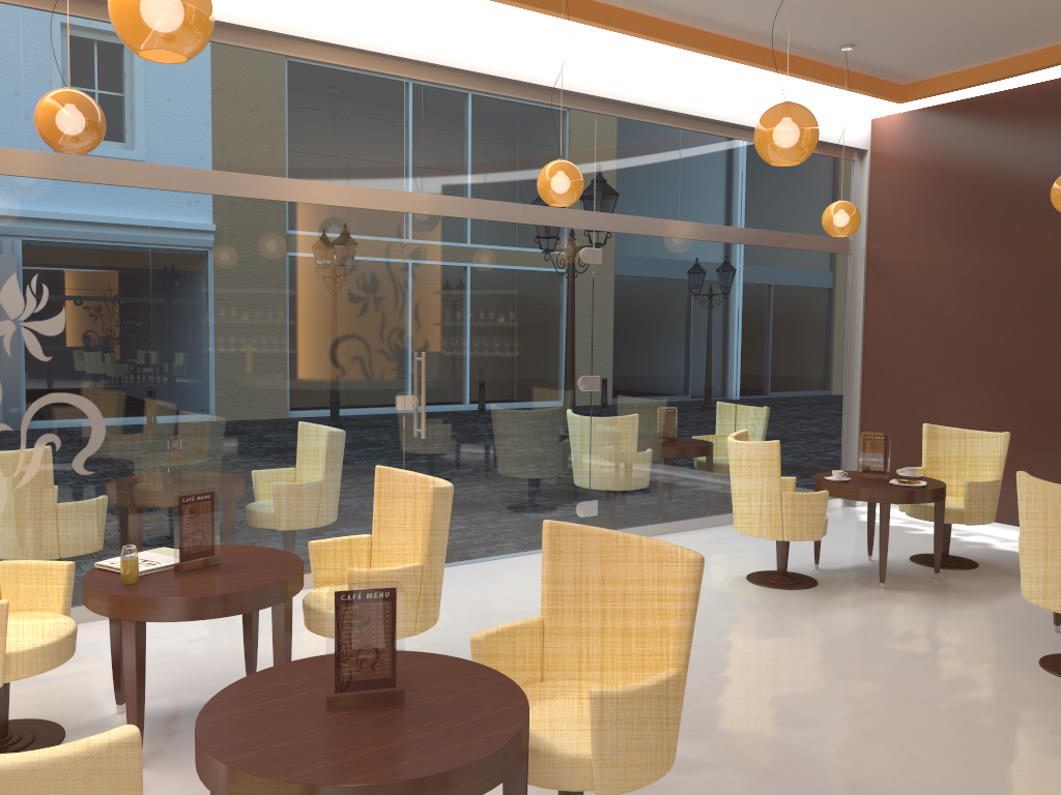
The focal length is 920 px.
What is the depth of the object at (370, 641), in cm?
246.7
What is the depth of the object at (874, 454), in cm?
655.9
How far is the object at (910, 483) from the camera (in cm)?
632.0
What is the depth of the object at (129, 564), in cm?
363.3
